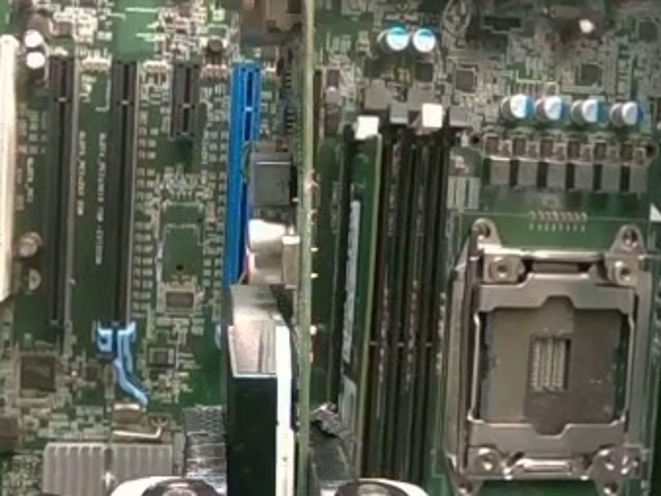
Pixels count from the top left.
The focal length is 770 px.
Prompt: Estimate how far from the lens pixel 644,204 is. Round it. Tell me briefly.
Response: Roughly 30 cm from the viewpoint.

Prompt: Which is further into the scene, pixel 503,278 or pixel 65,137? Tell me briefly.
Response: Farther: pixel 503,278

Prompt: Range to pixel 352,204? Round it. Tell me briefly.
Response: Roughly 26 cm.

